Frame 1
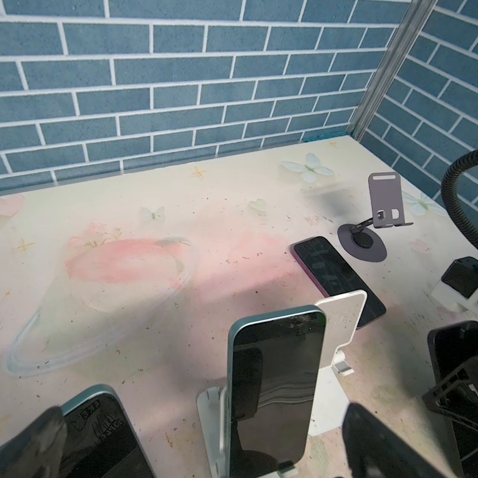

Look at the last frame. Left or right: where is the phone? right
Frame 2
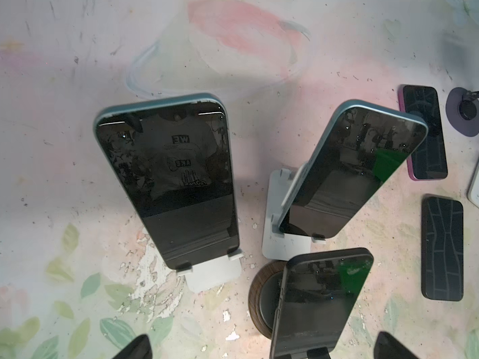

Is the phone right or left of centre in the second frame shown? left
